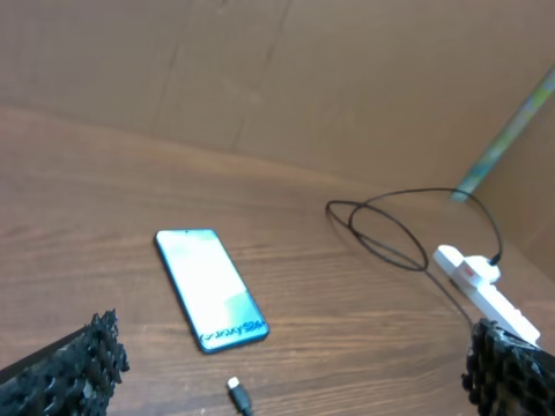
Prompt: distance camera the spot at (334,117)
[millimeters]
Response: 741mm

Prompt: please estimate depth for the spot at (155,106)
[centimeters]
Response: 60.9cm

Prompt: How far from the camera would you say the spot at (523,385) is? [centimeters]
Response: 7.5cm

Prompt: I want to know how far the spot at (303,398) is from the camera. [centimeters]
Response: 34.4cm

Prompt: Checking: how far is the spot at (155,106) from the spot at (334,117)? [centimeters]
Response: 33.5cm

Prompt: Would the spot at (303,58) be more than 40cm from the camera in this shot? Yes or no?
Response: yes

